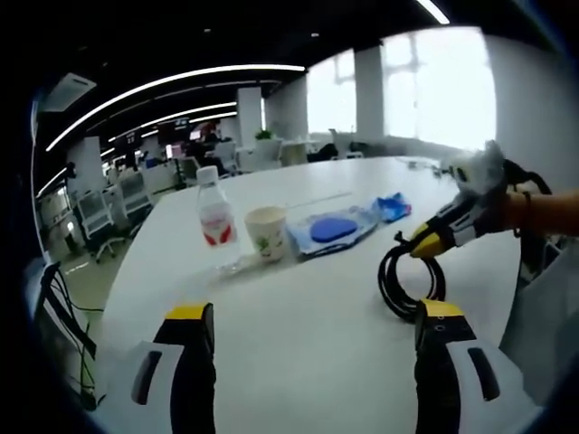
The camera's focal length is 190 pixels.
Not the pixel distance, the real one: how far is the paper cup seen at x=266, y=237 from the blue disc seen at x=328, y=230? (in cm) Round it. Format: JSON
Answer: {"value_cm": 15}
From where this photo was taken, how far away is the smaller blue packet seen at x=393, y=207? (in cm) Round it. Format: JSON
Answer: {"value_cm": 49}
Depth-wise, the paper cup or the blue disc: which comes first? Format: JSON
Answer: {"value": "paper cup"}
